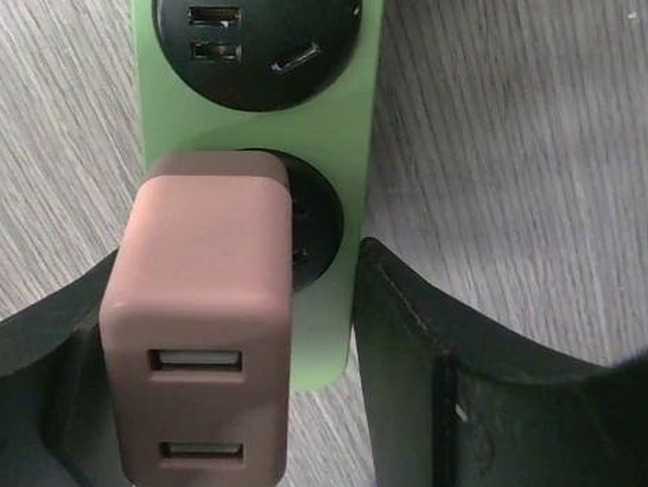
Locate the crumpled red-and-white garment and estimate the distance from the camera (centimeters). not in the image
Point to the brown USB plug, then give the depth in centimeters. (198, 320), 8.4 centimeters
